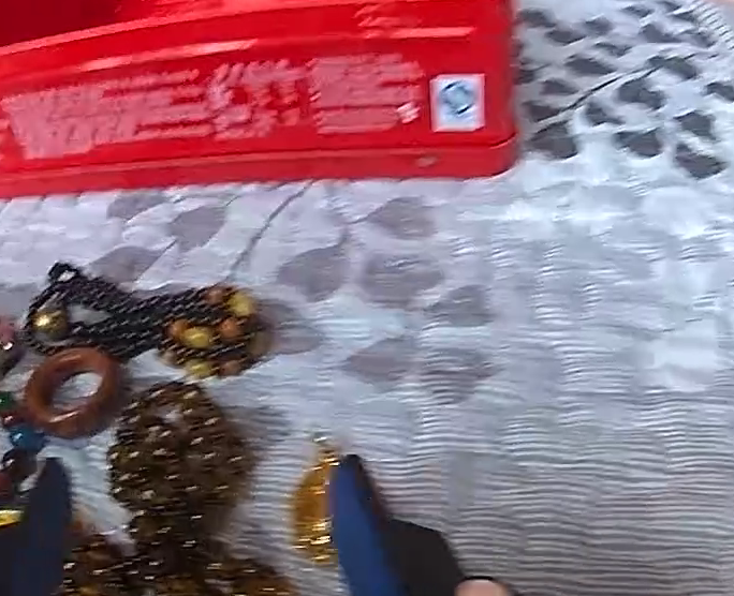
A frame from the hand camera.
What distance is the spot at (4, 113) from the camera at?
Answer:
215 mm
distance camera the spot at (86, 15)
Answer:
367 mm
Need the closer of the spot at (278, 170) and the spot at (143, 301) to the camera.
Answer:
the spot at (143, 301)
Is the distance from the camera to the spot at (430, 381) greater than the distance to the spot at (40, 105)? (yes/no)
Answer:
no
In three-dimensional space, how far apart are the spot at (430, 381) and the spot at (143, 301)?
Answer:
85 mm
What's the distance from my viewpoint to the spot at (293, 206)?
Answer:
227 mm
